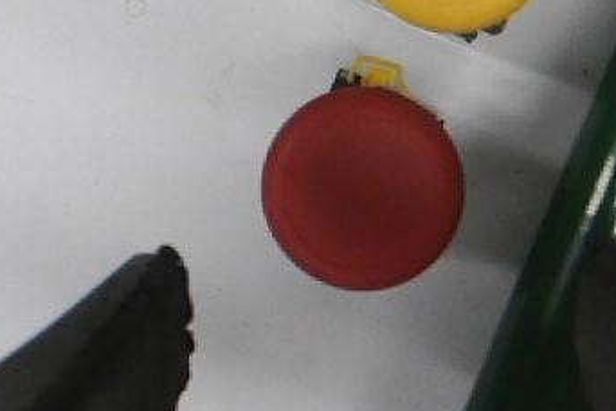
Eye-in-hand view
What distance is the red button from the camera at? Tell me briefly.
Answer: Somewhere near 16.8 cm.
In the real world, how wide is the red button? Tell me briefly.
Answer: Best guess: 3.8 cm.
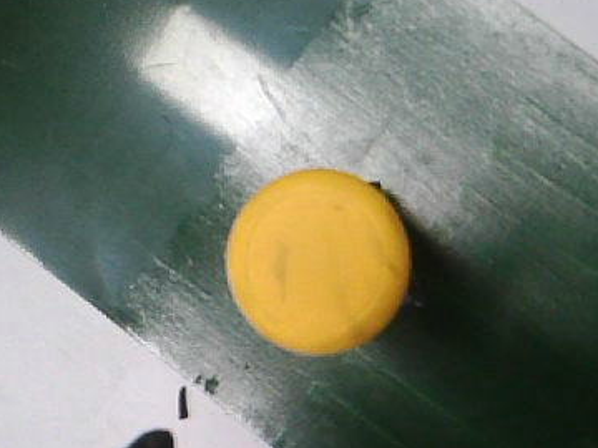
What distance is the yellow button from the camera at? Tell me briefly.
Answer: Somewhere near 15.4 cm.
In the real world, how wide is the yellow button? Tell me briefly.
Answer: Best guess: 3.6 cm.
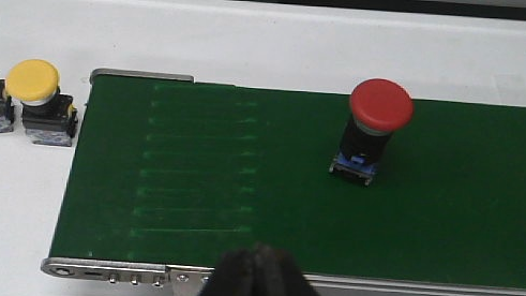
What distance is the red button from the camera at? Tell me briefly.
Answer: Somewhere near 32.3 cm.
